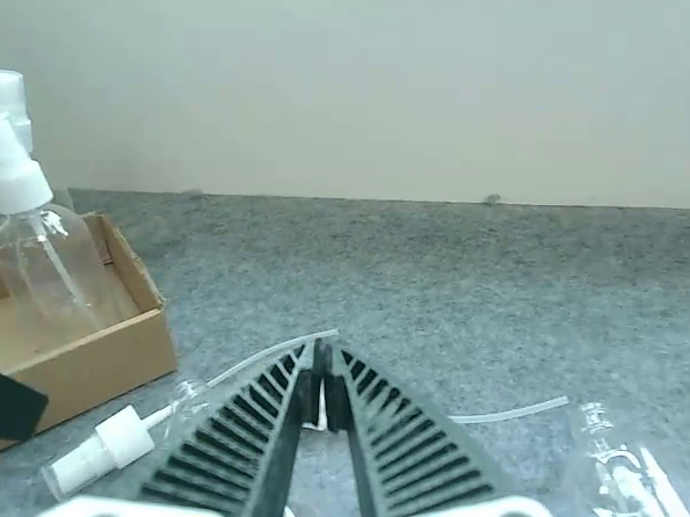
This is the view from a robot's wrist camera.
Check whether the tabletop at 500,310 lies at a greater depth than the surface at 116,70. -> no
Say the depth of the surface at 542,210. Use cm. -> 40.8
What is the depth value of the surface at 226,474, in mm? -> 86
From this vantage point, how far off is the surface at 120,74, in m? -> 0.453
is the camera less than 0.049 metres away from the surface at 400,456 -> no
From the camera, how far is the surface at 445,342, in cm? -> 29.3
